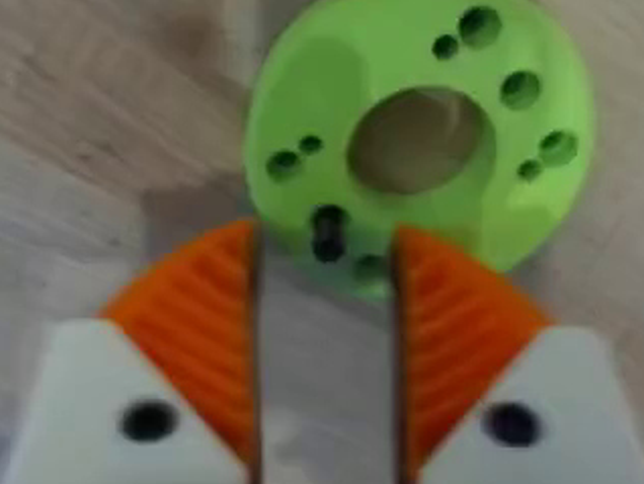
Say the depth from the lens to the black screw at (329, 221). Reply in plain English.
Depth: 18.5cm.
